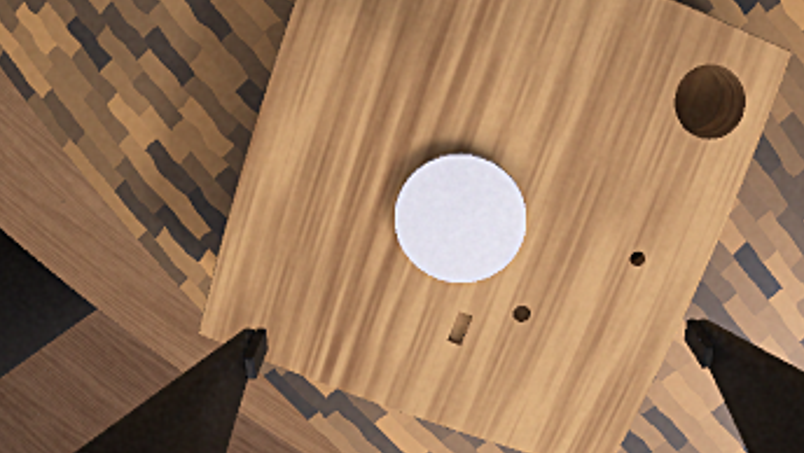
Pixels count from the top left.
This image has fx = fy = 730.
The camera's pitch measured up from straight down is 16 degrees.
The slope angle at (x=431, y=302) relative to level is 0 degrees.
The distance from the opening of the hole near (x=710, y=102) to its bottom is 1.1 inches.
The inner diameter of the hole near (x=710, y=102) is 1.1 inches.
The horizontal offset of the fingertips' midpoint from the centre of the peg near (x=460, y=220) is 0.4 inches.
